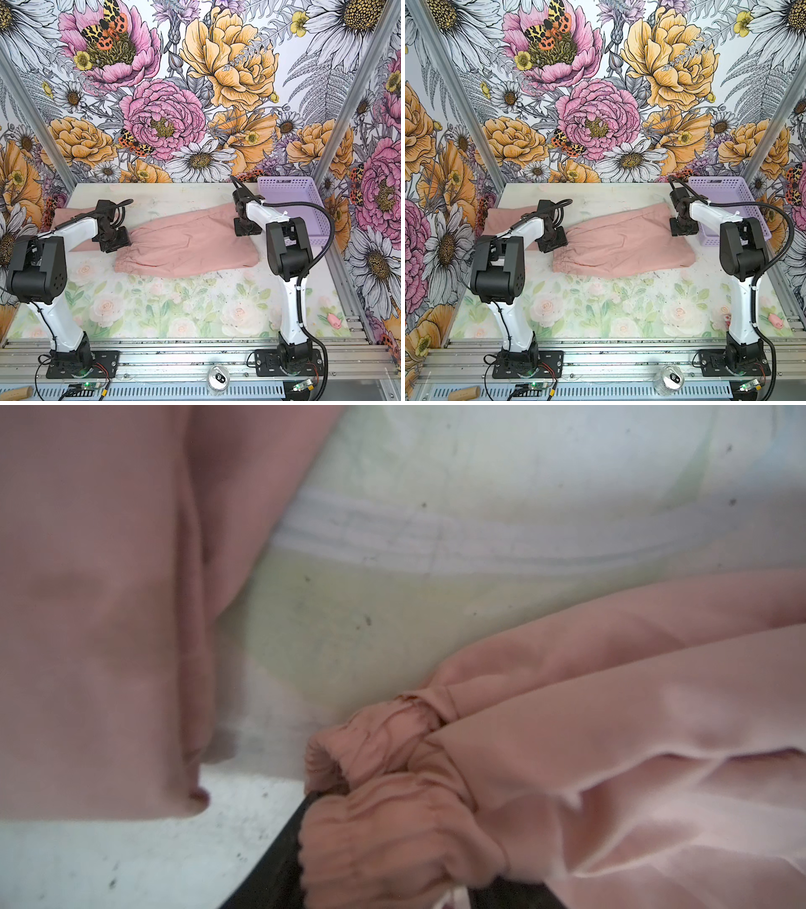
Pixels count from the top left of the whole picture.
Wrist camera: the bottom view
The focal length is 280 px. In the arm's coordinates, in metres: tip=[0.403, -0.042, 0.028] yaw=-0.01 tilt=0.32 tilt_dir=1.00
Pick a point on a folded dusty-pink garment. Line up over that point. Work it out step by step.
Folded dusty-pink garment: at (96, 601)
Spot straight below the gripper: (383, 778)
Error right in the picture ~ -0.060 m
Error up in the picture ~ 0.065 m
Picture right, in the arm's axes = (cos(yaw), sin(yaw)) = (cos(-0.01), sin(-0.01)) = (1.000, -0.010)
Picture up, in the arm's axes = (-sin(yaw), cos(yaw)) = (0.010, 1.000)
Move = error right * picture right + error up * picture up = -0.060 * (1.000, -0.010) + 0.065 * (0.010, 1.000) = (-0.059, 0.066) m
Target = tip + move = (0.403, -0.042) + (-0.059, 0.066) = (0.344, 0.024) m
Length of the move = sqrt((-0.059)**2 + 0.066**2) = 0.089 m
Lined up to begin with (within 0.02 m)? 0.089 >= 0.02, so no
